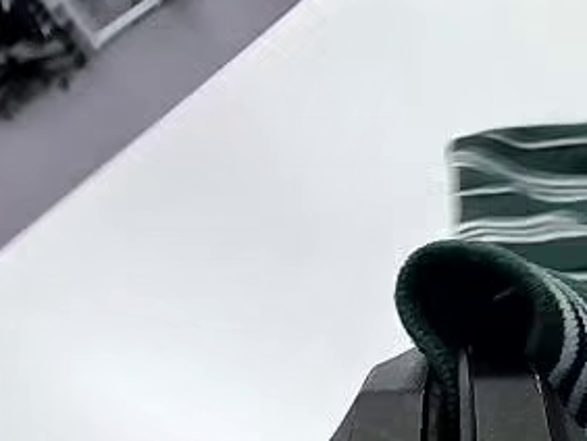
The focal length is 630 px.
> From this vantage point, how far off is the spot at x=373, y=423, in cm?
Approximately 6.6 centimetres.
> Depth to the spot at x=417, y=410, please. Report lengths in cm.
Approximately 6.7 centimetres.
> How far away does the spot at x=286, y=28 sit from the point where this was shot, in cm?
Approximately 60.8 centimetres.
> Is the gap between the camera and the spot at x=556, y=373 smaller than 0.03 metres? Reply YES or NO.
NO.
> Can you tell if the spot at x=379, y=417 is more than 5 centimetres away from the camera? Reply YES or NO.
YES.
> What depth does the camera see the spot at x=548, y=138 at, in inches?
Approximately 10.0 inches.
